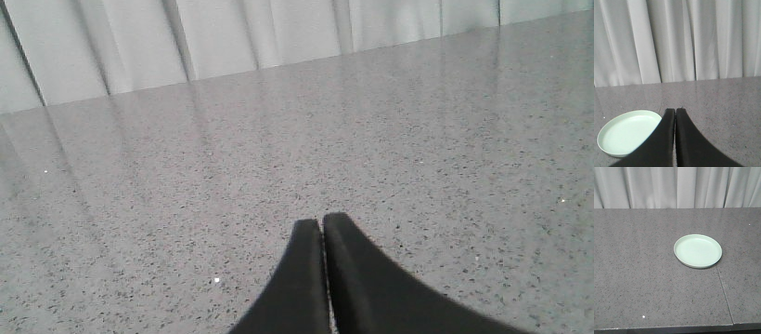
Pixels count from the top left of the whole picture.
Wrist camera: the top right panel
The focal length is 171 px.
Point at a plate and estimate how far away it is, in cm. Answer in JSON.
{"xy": [625, 133], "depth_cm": 49.0}
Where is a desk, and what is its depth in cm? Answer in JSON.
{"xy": [738, 114], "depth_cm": 52.4}
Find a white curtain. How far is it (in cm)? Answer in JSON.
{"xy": [676, 38], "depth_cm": 77.2}
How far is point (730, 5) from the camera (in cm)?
67.8
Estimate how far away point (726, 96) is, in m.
0.64
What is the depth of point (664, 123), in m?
0.09
